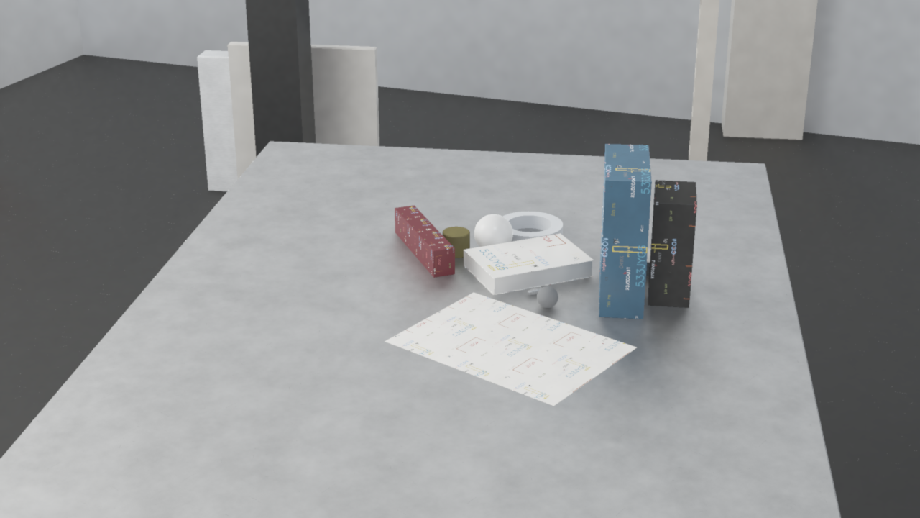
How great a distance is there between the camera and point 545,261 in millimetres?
2075

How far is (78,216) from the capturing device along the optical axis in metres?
4.22

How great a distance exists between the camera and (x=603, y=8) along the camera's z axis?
5.09 meters

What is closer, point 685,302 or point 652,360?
point 652,360

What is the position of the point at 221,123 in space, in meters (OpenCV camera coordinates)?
(-0.791, -0.450, 4.322)

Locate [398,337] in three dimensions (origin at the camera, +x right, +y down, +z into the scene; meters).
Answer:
(-0.090, 0.114, 1.900)

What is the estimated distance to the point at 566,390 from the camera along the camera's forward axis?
175.7 centimetres

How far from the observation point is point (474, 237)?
7.346 feet

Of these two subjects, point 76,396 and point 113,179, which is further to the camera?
point 113,179

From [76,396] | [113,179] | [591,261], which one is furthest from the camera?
[113,179]

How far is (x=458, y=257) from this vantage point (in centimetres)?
215.7

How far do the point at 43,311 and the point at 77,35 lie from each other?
2748mm

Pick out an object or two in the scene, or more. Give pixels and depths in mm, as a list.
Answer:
- cylinder (458, 239): 2144 mm
- ball (547, 297): 1968 mm

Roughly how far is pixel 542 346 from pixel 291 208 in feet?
2.25

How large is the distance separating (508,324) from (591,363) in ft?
0.55

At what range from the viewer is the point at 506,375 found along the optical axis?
5.883 ft

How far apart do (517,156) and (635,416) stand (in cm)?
101.9

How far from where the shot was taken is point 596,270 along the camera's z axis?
2115 mm
